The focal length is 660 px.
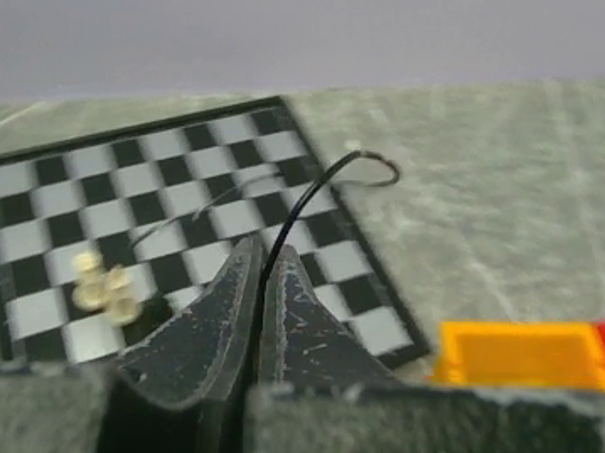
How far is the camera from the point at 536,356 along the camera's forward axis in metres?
0.520

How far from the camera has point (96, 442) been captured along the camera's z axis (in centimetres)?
3.7

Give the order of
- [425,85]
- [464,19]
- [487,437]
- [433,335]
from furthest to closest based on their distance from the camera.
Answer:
[425,85] > [464,19] > [433,335] > [487,437]

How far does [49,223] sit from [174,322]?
0.516m

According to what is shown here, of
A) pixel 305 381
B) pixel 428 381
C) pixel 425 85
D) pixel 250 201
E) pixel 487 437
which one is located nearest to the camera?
pixel 487 437

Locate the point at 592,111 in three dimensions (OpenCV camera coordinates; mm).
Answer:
(344, -137, 774)

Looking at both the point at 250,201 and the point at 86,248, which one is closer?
the point at 86,248

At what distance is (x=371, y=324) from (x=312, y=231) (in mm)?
101

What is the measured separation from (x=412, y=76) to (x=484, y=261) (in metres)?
0.252

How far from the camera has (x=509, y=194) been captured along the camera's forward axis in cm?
68.1

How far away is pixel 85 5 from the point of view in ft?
2.009

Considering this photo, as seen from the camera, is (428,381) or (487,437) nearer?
(487,437)

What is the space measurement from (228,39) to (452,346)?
1.270 ft

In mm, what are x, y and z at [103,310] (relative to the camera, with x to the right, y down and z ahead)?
(-157, 66, 525)

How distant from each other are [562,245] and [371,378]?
62.0 cm

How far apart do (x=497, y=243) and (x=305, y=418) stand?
2.085ft

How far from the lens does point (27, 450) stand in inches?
1.29

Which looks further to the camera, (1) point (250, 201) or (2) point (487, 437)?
(1) point (250, 201)

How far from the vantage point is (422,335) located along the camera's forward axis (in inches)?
21.57

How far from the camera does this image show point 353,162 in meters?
0.683

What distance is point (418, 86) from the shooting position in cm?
76.8

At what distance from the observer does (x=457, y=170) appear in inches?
27.25

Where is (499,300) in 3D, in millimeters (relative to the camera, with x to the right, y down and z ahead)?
(178, 66, 601)
